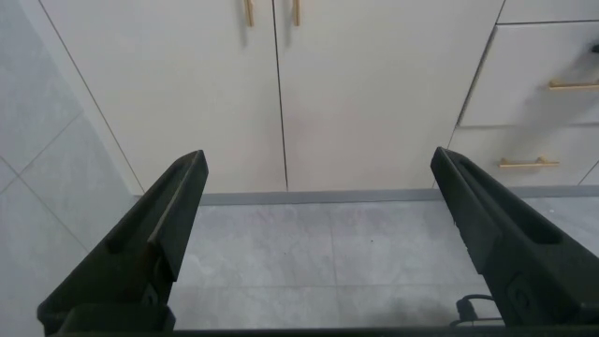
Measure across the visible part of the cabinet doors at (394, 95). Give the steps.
True span: about 41.7 cm
Edge pixels: (281, 95), (465, 95)
Span in pixels = 465 - 281 = 184 px
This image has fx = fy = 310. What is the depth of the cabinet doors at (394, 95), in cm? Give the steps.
Distance from the camera = focal length * true span / span in pixels = 310 * 41.7 / 184 = 70.3 cm
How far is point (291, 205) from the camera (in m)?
1.022
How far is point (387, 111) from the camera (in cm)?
71.3
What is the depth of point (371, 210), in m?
0.992
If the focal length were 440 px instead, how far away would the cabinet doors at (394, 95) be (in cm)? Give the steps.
Distance from the camera = focal length * true span / span in pixels = 440 * 41.7 / 184 = 99.7 cm
